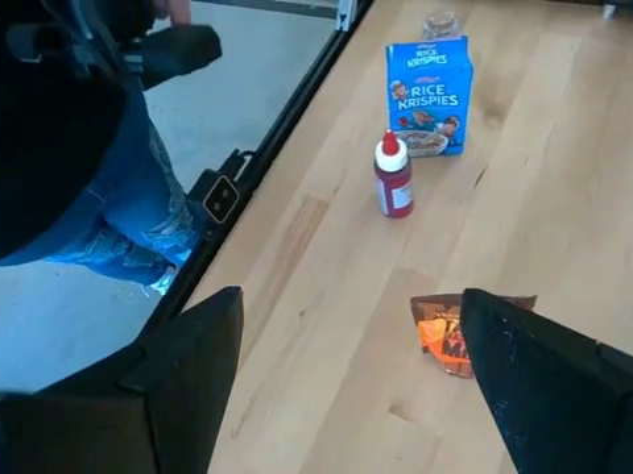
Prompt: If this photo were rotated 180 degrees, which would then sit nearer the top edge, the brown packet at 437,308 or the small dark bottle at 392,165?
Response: the brown packet

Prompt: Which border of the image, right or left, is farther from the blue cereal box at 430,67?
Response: left

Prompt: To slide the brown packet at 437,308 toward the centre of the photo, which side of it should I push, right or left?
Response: right

